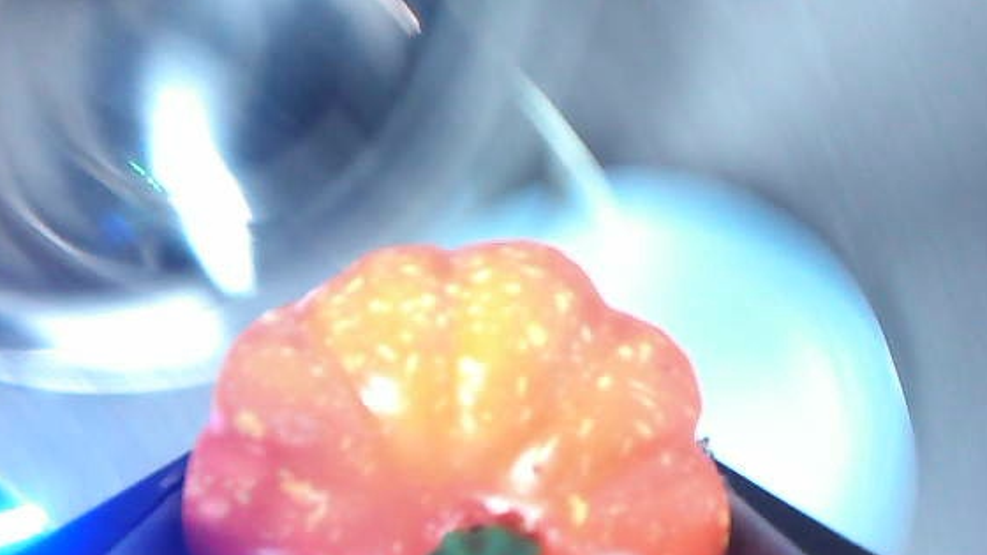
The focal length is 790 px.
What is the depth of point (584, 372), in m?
0.10
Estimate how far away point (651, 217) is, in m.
0.31
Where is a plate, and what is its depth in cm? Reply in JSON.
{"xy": [753, 340], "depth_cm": 32.2}
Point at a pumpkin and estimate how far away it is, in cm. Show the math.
Position in the image: (464, 481)
Edges: (184, 492), (725, 492)
Size in the image = 725 − 184 = 541 px
True size ≈ 7.3 cm
Depth = focal length × true size / size in the image = 790 × 7.3 / 541 = 10.7 cm
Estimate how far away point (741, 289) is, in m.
0.32
